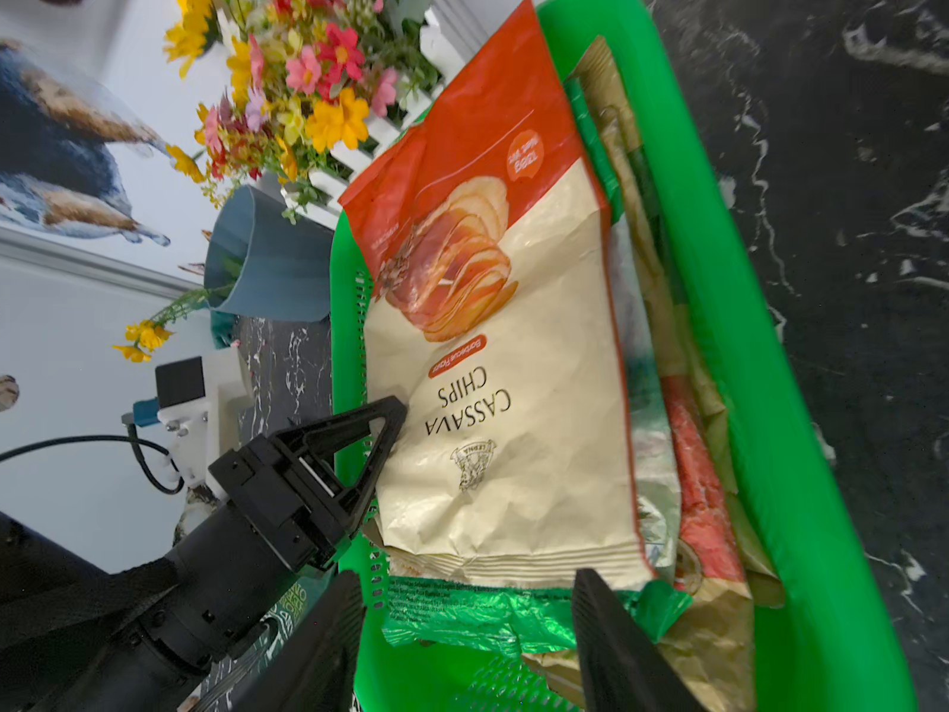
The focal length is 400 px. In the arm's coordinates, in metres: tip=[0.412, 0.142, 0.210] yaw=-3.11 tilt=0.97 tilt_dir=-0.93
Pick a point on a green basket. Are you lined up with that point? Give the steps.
Green basket: pixel (830, 658)
Going straight down, the gripper lands at: (617, 545)
Gap right in the image ≈ 0.062 m
Gap up in the image ≈ -0.024 m
Image right, in the arm's axes = (cos(yaw), sin(yaw)) = (cos(-3.11), sin(-3.11)) = (-1.000, -0.032)
Image up, in the arm's axes = (-sin(yaw), cos(yaw)) = (0.032, -1.000)
Move = gap right · image right + gap up · image up = 0.062 · (-1.000, -0.032) + (-0.024) · (0.032, -1.000) = (-0.063, 0.022) m
Goal = tip + move = (0.412, 0.142) + (-0.063, 0.022) = (0.349, 0.164) m
Length of the move = √((-0.063)² + 0.022²) = 0.067 m
Lined up (within 0.02 m)? 0.067 ≥ 0.02, so no
